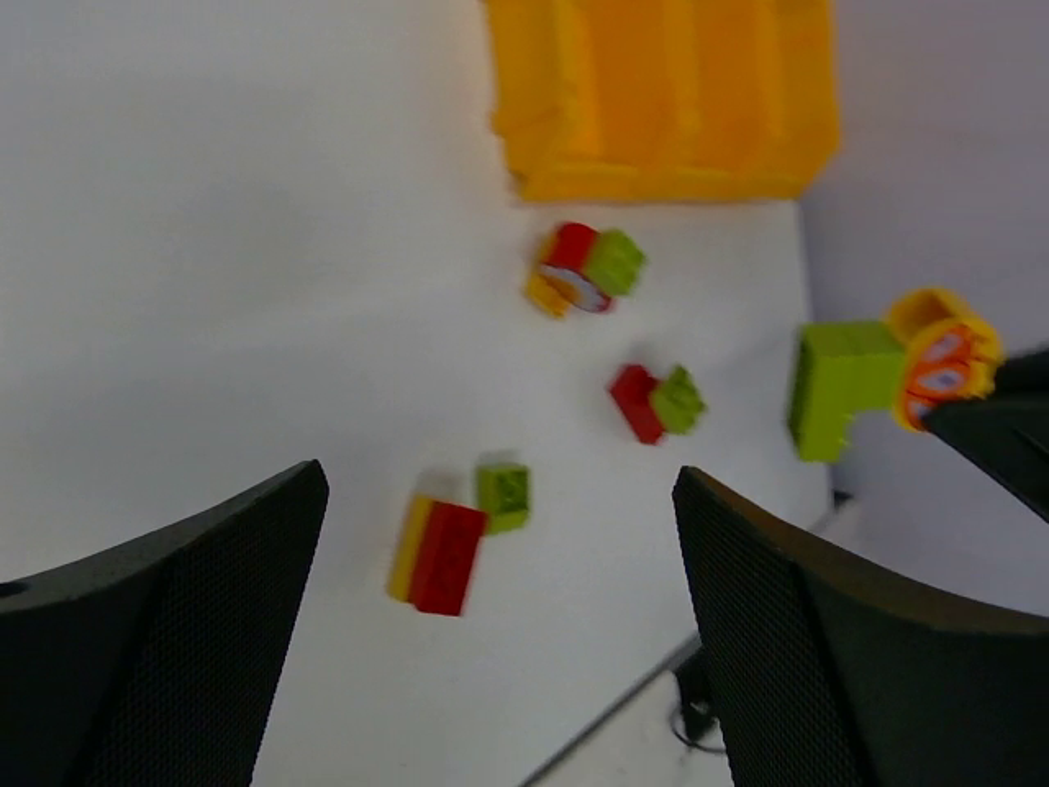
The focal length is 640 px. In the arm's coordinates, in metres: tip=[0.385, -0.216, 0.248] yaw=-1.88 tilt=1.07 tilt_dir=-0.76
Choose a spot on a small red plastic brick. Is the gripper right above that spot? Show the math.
Small red plastic brick: pixel (456, 528)
Spot straight below the gripper: (230, 438)
Gap right in the image: about 0.119 m
Gap up in the image: about -0.053 m
Image right, in the arm's axes = (cos(yaw), sin(yaw)) = (cos(-1.88), sin(-1.88)) = (-0.304, -0.953)
Image up, in the arm's axes = (-sin(yaw), cos(yaw)) = (0.953, -0.304)
Move = gap right * image right + gap up * image up = 0.119 * (-0.304, -0.953) + (-0.053) * (0.953, -0.304) = (-0.087, -0.097) m
Target = tip + move = (0.385, -0.216) + (-0.087, -0.097) = (0.298, -0.313) m
Length of the move = sqrt((-0.087)^2 + (-0.097)^2) = 0.130 m
Lined up (within 0.02 m)? 0.130 >= 0.02, so no
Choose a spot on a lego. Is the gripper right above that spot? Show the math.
Lego: pixel (504, 484)
Spot straight below the gripper: (230, 438)
Gap right in the image: about 0.170 m
Gap up in the image: about -0.033 m
Image right, in the arm's axes = (cos(yaw), sin(yaw)) = (cos(-1.88), sin(-1.88)) = (-0.304, -0.953)
Image up, in the arm's axes = (-sin(yaw), cos(yaw)) = (0.953, -0.304)
Move = gap right * image right + gap up * image up = 0.170 * (-0.304, -0.953) + (-0.033) * (0.953, -0.304) = (-0.083, -0.152) m
Target = tip + move = (0.385, -0.216) + (-0.083, -0.152) = (0.302, -0.368) m
Length of the move = sqrt((-0.083)^2 + (-0.152)^2) = 0.173 m
Lined up (within 0.02 m)? 0.173 >= 0.02, so no
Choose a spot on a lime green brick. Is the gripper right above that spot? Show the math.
Lime green brick: pixel (676, 400)
Spot straight below the gripper: (230, 438)
Gap right in the image: about 0.303 m
Gap up in the image: about 0.027 m
Image right, in the arm's axes = (cos(yaw), sin(yaw)) = (cos(-1.88), sin(-1.88)) = (-0.304, -0.953)
Image up, in the arm's axes = (-sin(yaw), cos(yaw)) = (0.953, -0.304)
Move = gap right * image right + gap up * image up = 0.303 * (-0.304, -0.953) + 0.027 * (0.953, -0.304) = (-0.066, -0.297) m
Target = tip + move = (0.385, -0.216) + (-0.066, -0.297) = (0.319, -0.513) m
Length of the move = sqrt((-0.066)^2 + (-0.297)^2) = 0.304 m
Lined up (within 0.02 m)? 0.304 >= 0.02, so no
